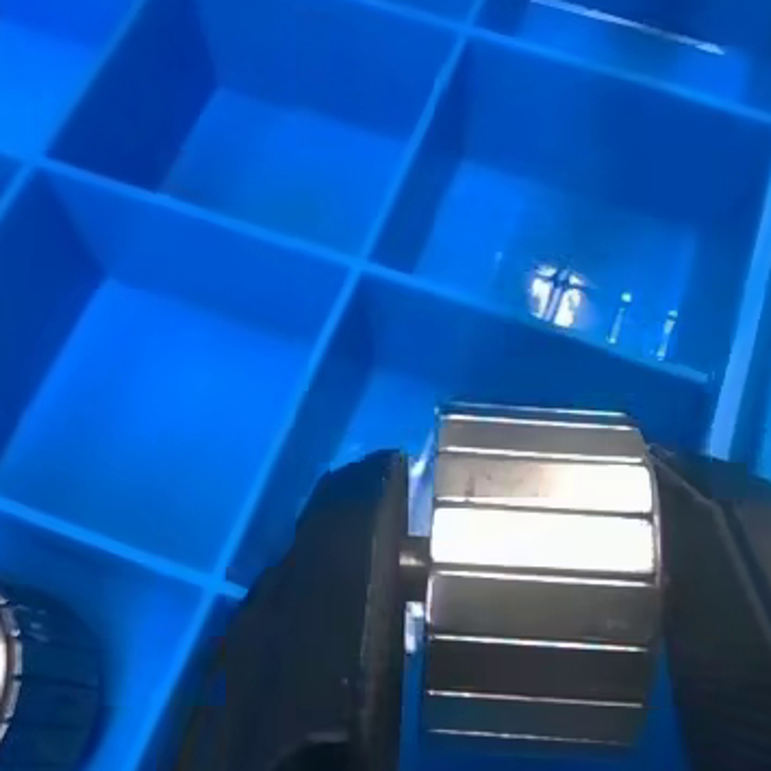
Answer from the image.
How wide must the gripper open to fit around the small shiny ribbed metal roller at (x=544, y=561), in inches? 0.9 inches
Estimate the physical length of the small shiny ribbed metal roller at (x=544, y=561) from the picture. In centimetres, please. 3.6 centimetres
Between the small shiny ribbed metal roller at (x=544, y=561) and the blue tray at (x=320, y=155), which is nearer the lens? The small shiny ribbed metal roller
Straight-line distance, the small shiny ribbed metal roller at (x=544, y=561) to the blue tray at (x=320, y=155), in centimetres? 12.6 centimetres
